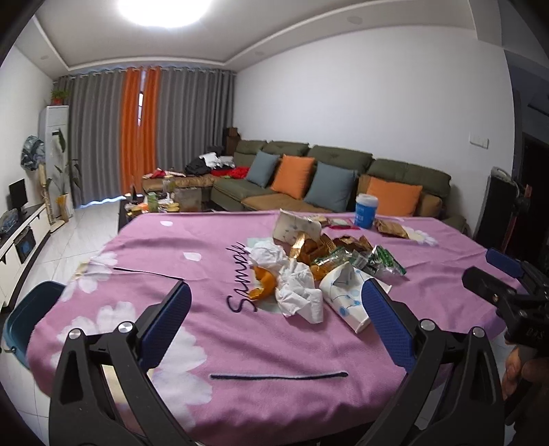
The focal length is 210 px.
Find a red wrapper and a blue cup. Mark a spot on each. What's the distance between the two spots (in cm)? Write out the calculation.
Red wrapper: at (338, 223), depth ≈ 49.6 cm
Blue cup: at (365, 211), depth ≈ 48.1 cm
Gap in the image plane ≈ 7.3 cm
Depth gap = 49.6 − 48.1 = 1.5 cm
Straight-line distance = √(gap in the image plane² + depth gap²) = √(7.3² + 1.5²) = 7.5 cm
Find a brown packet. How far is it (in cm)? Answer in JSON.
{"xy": [391, 227], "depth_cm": 48.3}
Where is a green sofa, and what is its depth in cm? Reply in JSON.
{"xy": [308, 178], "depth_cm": 186.4}
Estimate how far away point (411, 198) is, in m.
1.151
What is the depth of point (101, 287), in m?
0.218
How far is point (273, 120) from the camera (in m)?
2.679
